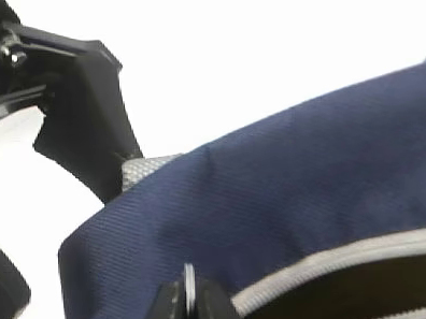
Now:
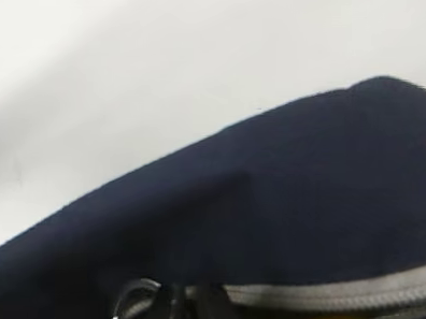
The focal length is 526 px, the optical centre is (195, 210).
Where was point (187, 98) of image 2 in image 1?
[304, 43]
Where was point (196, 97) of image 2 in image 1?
[313, 43]
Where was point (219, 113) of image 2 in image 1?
[337, 61]
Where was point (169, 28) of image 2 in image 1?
out of view
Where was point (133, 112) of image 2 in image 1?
[247, 54]
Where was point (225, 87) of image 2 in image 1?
[344, 35]
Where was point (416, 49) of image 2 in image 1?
out of view
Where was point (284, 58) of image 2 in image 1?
[410, 9]
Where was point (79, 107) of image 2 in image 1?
[191, 45]
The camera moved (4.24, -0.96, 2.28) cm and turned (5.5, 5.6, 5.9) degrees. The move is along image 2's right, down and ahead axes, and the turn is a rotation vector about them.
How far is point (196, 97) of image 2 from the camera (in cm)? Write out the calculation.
Same point in image 1: (313, 43)
Lens distortion: small
Without the rotation = (313, 43) rotated by (-5.5, -5.6, -5.9) degrees = (243, 91)
Disparity in x = 243 - 196 = 47 px
Pixels from centre = 243 - 195 = 48 px
Depth = (focal length · move right - pixels from centre · move ahead) / disparity = (526 · 4.24 - 48 · 2.28) / 47 = (2230.24 - 109.44) / 47 = 2120.8 / 47 = 45.1 cm
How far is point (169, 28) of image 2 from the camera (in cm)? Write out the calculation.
Same point in image 1: out of view, so can't triangulate
Estimated depth ≈ 51.1 cm
